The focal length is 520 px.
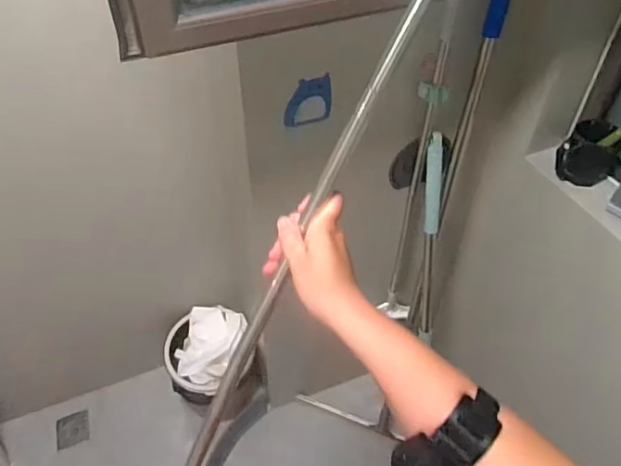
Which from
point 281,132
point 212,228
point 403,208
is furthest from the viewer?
point 212,228

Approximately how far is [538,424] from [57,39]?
4.754 ft

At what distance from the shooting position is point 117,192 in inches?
54.78

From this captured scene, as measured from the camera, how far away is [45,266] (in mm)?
1371

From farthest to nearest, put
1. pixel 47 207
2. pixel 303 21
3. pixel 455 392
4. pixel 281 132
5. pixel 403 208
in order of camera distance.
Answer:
pixel 47 207, pixel 403 208, pixel 281 132, pixel 303 21, pixel 455 392

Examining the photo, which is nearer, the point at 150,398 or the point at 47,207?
the point at 47,207

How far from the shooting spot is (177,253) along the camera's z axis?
5.034ft

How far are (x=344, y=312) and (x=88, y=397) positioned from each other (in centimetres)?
138.9

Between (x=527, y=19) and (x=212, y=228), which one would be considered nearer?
(x=527, y=19)

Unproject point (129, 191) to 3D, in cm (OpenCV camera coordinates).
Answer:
(-50.9, -12.1, 140.4)

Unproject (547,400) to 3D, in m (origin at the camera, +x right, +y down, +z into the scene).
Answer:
(0.543, 0.379, 1.311)

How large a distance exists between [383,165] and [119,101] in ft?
2.28

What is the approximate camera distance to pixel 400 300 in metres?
1.41

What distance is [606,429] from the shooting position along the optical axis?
116.7cm

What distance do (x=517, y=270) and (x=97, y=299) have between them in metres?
1.13

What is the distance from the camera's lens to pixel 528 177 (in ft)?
3.58

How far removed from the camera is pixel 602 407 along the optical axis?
3.821 feet

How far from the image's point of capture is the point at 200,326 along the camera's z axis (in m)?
1.54

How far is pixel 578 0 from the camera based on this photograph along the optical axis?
857mm

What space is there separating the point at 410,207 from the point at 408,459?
0.75 meters

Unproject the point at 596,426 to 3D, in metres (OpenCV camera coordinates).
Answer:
(0.590, 0.393, 1.191)

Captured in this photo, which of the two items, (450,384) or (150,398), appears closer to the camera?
(450,384)

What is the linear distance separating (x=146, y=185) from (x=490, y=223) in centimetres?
90.4
